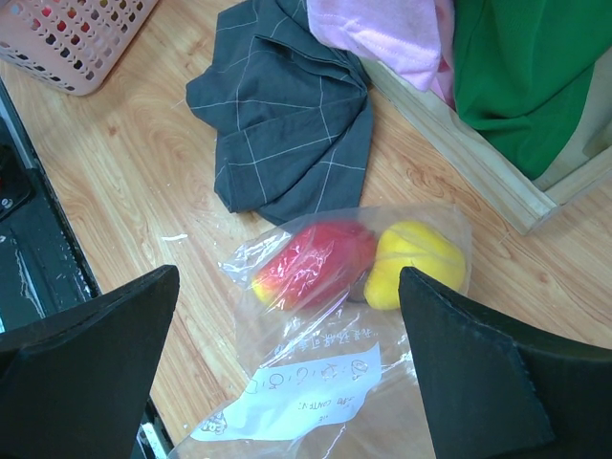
Could you check which is nearer to the camera, pixel (x=545, y=426) or pixel (x=560, y=333)?
pixel (x=545, y=426)
So how far away from us is pixel (x=546, y=152) in this picture (cm)? Number only.
34.6
Of pixel (x=171, y=242) and pixel (x=534, y=228), which one is farther from the camera?
pixel (x=171, y=242)
Is pixel (x=398, y=321) in excess of 84 cm from the lens?
no
Estimate how far from the lens pixel (x=327, y=71) is. (Unit: cm) Number only.
42.5
